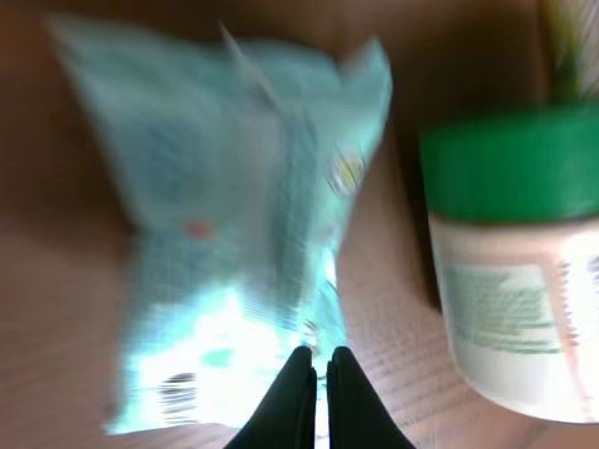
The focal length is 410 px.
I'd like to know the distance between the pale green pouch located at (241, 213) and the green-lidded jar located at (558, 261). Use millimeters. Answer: about 91 mm
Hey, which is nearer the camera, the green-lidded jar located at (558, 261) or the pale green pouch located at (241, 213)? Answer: the green-lidded jar
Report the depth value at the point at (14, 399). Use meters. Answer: about 0.135 m
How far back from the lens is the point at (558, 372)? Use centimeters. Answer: about 10.0 cm
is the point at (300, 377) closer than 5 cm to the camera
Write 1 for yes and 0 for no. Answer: 0
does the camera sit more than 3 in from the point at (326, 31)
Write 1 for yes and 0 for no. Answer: 1
